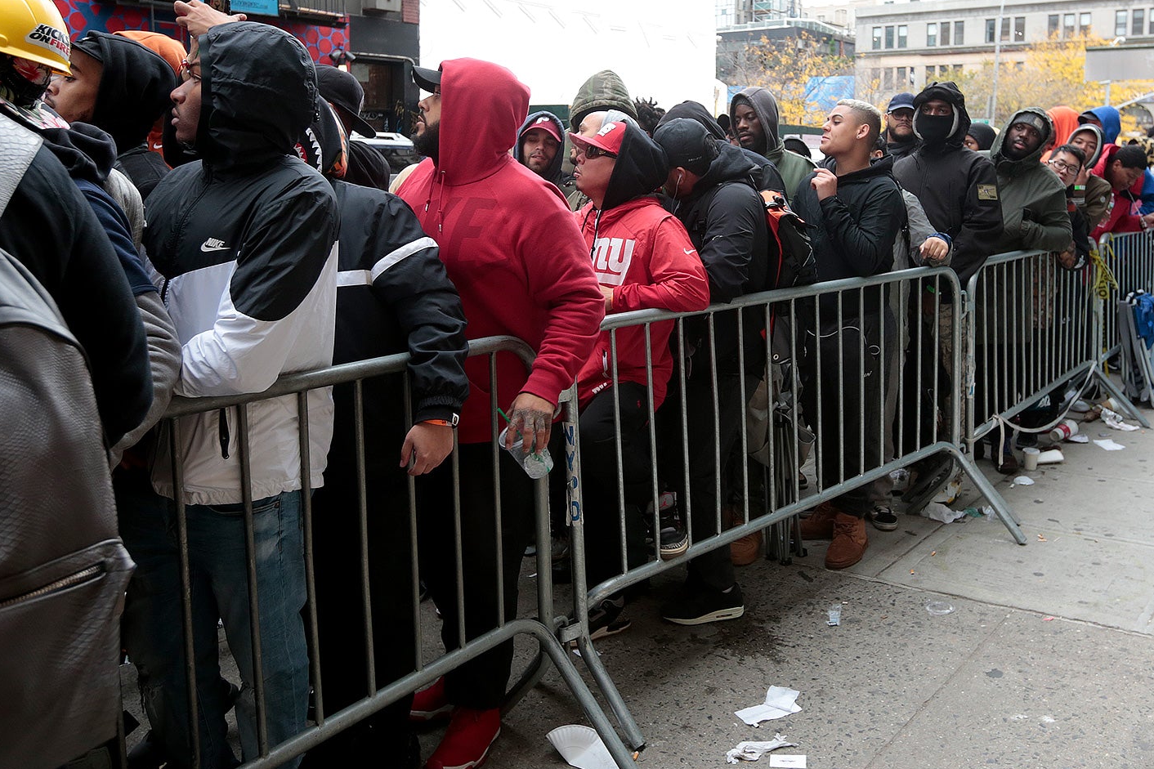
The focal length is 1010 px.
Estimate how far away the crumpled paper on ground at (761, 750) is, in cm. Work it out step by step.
Opposite edges: (725, 755), (790, 743)
Actual size ≈ 21.3 cm
Apparent size = sqrt((790 - 725)^2 + (755 - 743)^2) = 66 px
Distance = focal length * actual size / apparent size = 1010 * 21.3 / 66 = 326.0 cm
